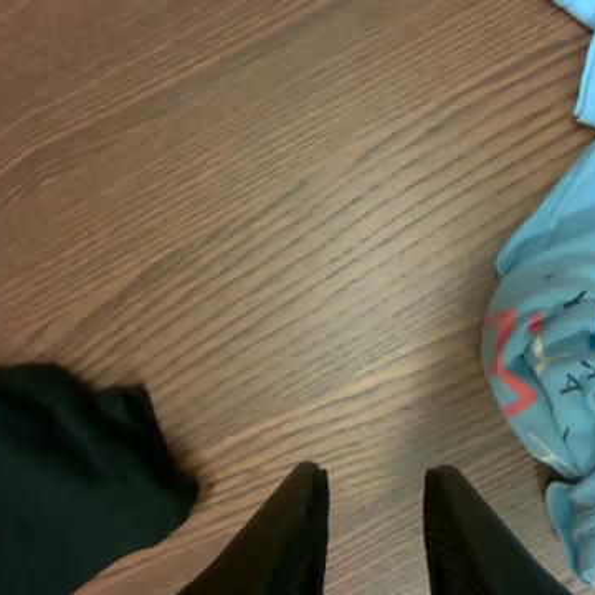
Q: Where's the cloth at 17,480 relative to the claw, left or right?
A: left
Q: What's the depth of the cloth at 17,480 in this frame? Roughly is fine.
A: roughly 35 cm
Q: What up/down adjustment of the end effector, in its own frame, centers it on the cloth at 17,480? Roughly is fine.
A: 18 cm down
